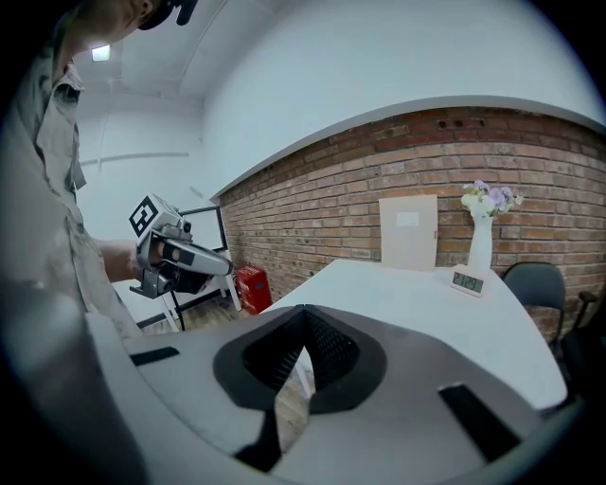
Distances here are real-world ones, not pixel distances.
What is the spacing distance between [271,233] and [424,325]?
46.00 inches

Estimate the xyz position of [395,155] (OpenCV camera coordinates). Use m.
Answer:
(0.423, -0.380, 0.549)

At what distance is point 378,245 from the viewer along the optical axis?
2.278 ft

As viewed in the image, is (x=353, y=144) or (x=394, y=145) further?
(x=353, y=144)

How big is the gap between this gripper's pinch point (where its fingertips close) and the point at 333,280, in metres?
0.539

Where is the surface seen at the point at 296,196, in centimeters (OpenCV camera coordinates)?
(-5.3, -28.4, 97.0)

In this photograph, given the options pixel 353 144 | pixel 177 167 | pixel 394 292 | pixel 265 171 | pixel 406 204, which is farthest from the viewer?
pixel 177 167

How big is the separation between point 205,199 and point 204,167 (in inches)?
18.58

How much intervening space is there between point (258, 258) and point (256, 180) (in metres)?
0.784

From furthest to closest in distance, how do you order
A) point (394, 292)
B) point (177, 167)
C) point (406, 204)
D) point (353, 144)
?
1. point (177, 167)
2. point (353, 144)
3. point (406, 204)
4. point (394, 292)

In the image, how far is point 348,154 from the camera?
68.5 centimetres

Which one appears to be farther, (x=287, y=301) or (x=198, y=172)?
(x=198, y=172)

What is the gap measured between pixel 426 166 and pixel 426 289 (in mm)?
511

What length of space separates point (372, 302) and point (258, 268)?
51.51 inches

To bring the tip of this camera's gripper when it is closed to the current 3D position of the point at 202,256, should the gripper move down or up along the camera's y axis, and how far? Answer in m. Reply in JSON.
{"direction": "up", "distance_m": 0.026}

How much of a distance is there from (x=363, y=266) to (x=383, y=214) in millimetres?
279

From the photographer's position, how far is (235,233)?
1.726 meters

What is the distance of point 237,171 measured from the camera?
3.733 ft

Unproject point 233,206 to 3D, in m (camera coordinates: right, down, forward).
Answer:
(-0.867, -0.373, 1.627)

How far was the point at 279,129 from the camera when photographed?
2.458 feet

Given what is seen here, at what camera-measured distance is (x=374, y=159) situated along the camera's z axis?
614 millimetres

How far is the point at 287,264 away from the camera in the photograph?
1187 millimetres

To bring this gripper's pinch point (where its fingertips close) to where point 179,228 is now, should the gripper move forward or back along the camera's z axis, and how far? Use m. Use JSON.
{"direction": "forward", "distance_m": 0.102}

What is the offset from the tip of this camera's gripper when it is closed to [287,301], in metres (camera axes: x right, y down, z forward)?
(-0.056, 0.182, 0.391)

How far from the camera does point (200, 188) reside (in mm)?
1758

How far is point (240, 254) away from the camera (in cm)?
173.9
